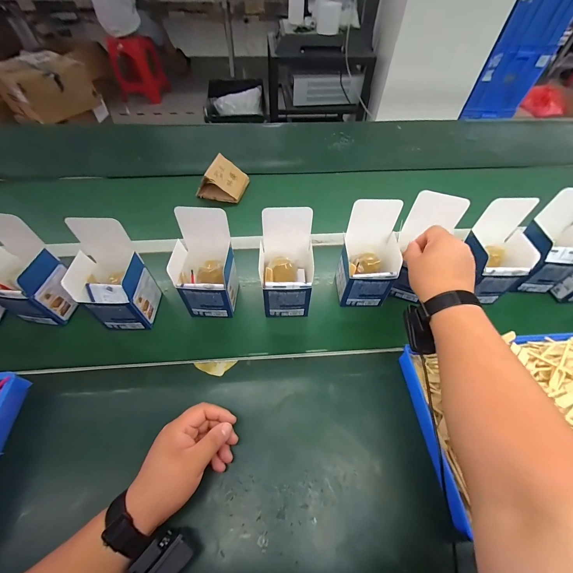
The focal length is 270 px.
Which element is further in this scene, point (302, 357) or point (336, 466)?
point (302, 357)

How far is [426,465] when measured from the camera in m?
0.356

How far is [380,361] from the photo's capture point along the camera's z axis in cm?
44.6

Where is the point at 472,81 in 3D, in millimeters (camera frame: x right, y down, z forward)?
(1288, -1417, 1846)

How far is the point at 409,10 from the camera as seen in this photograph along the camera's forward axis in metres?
1.528

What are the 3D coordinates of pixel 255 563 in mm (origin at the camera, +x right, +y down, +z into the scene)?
(-35, 314, 302)

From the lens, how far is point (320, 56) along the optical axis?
1.797m

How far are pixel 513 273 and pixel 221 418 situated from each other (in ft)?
1.719

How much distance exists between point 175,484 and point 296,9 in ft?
8.347

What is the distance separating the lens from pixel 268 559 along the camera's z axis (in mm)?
305

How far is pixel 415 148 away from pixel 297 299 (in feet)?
2.400

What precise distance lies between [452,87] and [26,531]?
2.736m

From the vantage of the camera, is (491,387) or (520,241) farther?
(520,241)

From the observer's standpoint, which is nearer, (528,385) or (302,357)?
(528,385)

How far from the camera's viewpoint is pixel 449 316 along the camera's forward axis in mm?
317

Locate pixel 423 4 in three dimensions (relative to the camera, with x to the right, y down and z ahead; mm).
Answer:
(776, -1602, 1511)

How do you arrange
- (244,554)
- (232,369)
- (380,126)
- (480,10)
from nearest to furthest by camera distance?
1. (244,554)
2. (232,369)
3. (380,126)
4. (480,10)

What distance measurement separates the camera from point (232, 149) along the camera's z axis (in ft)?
4.047

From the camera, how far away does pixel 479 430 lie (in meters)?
0.257

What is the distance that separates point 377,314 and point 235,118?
2097 millimetres

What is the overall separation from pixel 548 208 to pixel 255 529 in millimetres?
687

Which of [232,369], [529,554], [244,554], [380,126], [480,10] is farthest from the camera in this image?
[480,10]

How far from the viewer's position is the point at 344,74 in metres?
1.783
